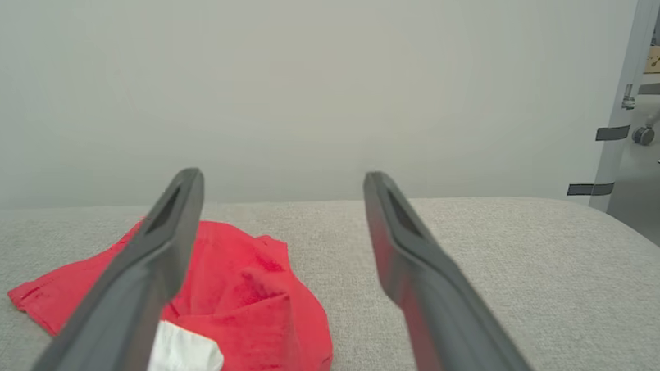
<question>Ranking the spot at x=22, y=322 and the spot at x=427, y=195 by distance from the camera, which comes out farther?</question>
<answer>spot at x=427, y=195</answer>
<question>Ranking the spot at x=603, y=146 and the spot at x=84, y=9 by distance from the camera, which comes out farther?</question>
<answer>spot at x=603, y=146</answer>
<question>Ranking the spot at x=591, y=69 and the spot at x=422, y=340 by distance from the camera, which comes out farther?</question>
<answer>spot at x=591, y=69</answer>
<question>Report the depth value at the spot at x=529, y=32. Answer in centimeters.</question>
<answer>57.4</answer>
